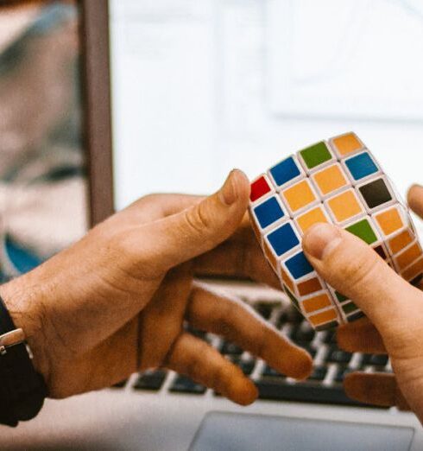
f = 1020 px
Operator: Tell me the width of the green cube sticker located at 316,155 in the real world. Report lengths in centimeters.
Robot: 1.2 cm.
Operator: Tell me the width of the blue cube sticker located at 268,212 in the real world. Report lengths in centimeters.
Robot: 1.3 cm.
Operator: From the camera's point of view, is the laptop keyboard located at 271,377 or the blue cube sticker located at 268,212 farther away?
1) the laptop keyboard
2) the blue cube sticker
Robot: 1
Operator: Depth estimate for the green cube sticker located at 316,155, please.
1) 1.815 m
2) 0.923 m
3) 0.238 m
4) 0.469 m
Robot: 4
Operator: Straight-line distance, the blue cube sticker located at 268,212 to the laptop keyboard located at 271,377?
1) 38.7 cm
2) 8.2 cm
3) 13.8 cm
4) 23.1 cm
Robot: 3
